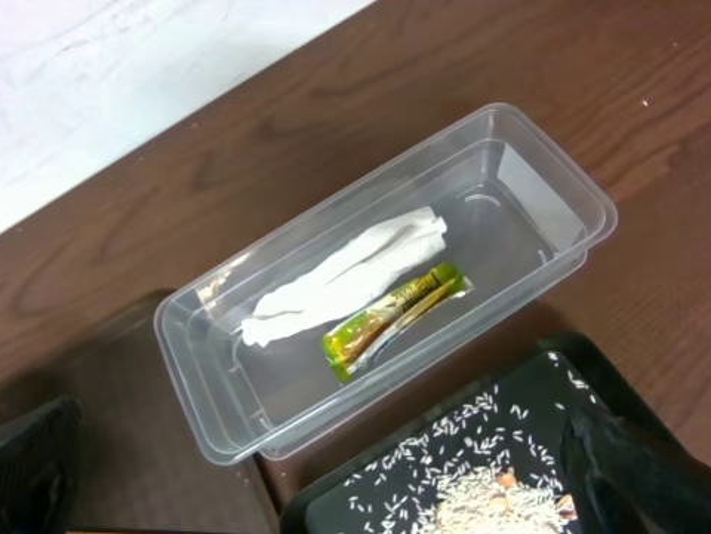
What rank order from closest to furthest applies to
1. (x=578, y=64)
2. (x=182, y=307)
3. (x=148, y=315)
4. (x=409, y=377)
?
1. (x=182, y=307)
2. (x=409, y=377)
3. (x=148, y=315)
4. (x=578, y=64)

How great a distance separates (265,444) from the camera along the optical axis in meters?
0.341

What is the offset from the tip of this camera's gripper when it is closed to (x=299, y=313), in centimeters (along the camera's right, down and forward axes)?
(-4.1, 0.6, 31.7)

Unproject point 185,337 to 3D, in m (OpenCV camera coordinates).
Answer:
(-0.130, 0.054, 0.360)

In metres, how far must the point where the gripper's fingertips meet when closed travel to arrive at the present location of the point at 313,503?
0.328

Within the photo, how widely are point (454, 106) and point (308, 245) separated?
0.730 feet

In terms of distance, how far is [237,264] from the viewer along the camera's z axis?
0.368 meters

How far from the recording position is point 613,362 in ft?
1.292

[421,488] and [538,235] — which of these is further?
[538,235]

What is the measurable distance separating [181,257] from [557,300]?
0.355 m

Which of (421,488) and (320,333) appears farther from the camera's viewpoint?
(320,333)

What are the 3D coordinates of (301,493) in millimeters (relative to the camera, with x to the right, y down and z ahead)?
(-44, 182, 383)

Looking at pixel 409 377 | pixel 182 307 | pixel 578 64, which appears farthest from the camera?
pixel 578 64

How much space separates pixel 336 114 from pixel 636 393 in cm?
37.2

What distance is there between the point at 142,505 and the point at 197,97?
1.373 ft

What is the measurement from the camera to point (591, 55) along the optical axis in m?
0.496

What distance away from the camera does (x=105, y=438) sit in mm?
426

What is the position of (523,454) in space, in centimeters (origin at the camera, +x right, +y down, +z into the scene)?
(12.7, 14.2, 37.4)

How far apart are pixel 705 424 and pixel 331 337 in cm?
28.6

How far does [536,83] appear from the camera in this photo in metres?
0.494

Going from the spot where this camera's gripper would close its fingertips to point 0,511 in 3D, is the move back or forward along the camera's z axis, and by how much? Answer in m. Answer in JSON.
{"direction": "back", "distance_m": 0.026}

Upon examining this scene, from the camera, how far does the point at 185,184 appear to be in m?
0.511

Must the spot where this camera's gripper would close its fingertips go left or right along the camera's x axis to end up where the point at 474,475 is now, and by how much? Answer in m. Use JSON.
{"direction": "right", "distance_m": 0.098}

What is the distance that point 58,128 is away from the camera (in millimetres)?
464

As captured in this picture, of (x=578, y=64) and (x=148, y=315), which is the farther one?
(x=578, y=64)

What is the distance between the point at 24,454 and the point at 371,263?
35.3 centimetres

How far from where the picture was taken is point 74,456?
0.289 feet
